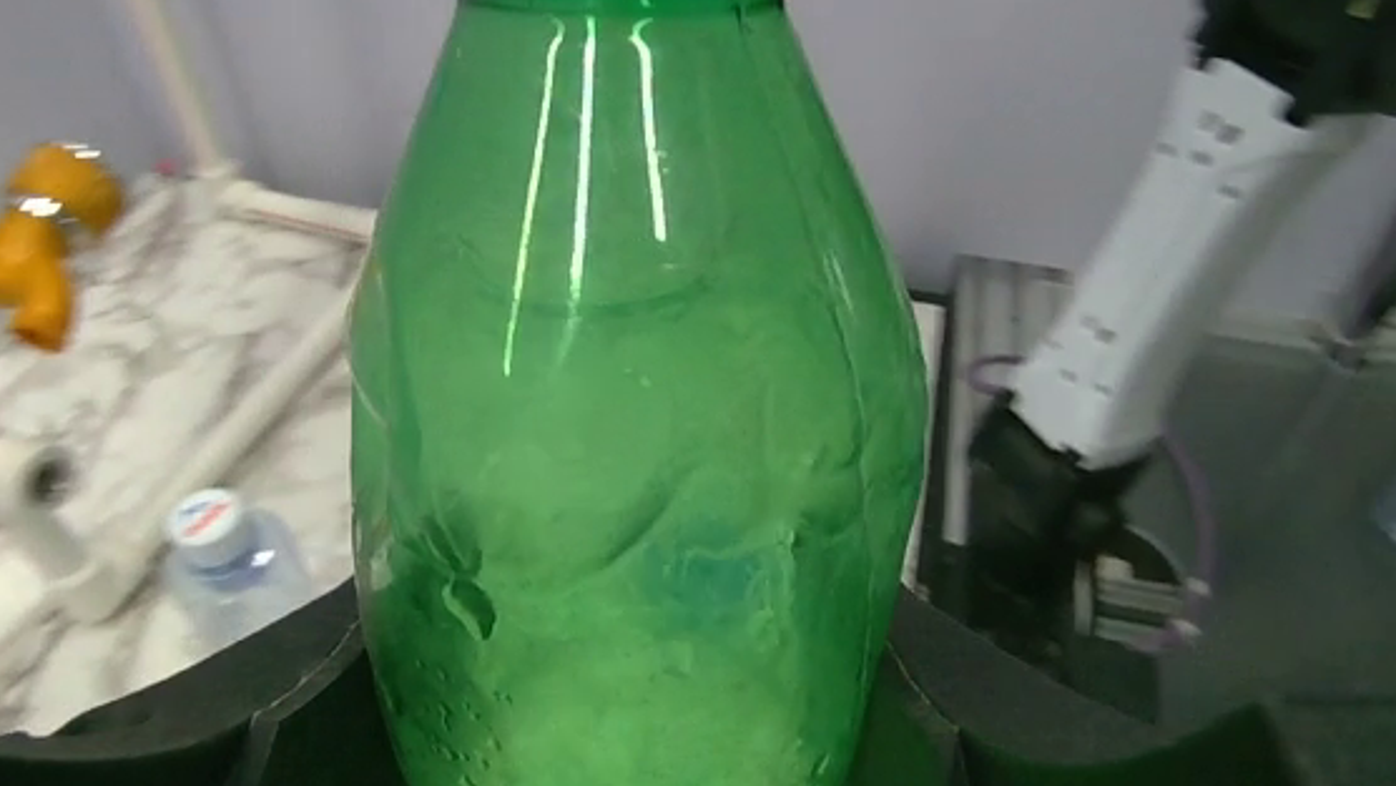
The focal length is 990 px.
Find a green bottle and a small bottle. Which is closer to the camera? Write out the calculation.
Green bottle: pixel (636, 347), depth ≈ 7.1 cm
Small bottle: pixel (234, 573), depth ≈ 43.7 cm
Compare the depths: 7.1 < 43.7
Closer: green bottle
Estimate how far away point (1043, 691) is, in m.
0.08
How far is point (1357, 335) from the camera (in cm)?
75.1
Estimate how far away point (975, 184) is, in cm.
78.3
